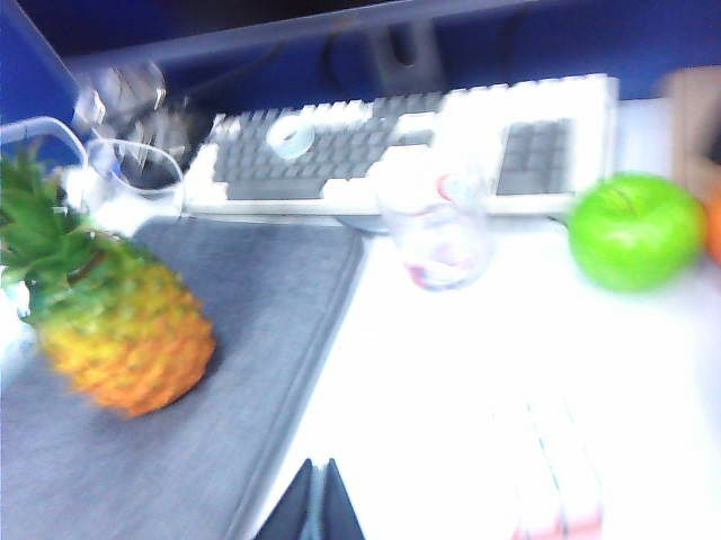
Between the point at (x=237, y=190) and the point at (x=195, y=308), which is nearer the lens?
Answer: point at (x=195, y=308)
How far does the camera sit from the point at (x=190, y=306)? Answer in mm.
Answer: 385
Estimate the camera's range to the point at (x=337, y=397). Answer in mm.
Answer: 371
Distance of the point at (x=190, y=306) relative to the point at (x=560, y=160)? Answer in mm.
Answer: 305
